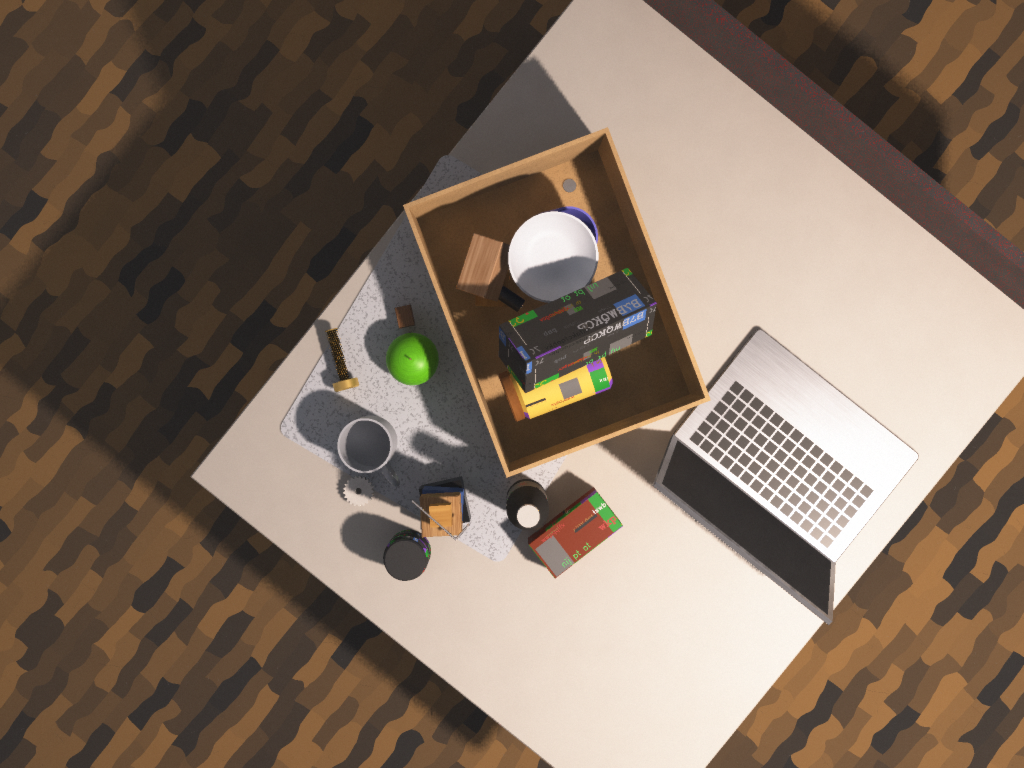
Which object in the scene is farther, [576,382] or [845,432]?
[845,432]

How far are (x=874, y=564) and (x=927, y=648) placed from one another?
193 millimetres

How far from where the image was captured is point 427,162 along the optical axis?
9.029 ft

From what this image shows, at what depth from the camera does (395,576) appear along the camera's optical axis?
2048 millimetres

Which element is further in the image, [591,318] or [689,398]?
[689,398]

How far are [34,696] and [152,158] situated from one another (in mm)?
1064

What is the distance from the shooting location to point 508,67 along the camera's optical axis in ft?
9.02

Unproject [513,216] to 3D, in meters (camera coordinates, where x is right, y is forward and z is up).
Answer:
(0.002, 2.130, 0.249)

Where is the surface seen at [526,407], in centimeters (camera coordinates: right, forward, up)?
(2.0, 197.6, -3.2)

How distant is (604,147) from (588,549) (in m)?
0.58

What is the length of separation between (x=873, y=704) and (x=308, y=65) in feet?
5.39

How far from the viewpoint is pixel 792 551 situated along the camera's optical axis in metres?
2.06

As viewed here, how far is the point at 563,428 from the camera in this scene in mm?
2137

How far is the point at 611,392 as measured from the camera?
2136 mm

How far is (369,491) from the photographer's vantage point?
2.13 metres

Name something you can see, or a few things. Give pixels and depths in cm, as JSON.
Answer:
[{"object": "jar", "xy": [407, 555], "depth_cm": 204.8}, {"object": "bolt", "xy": [340, 363], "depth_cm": 211.1}]

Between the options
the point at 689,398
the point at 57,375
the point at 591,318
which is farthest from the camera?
the point at 57,375

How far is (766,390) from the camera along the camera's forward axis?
83.83 inches
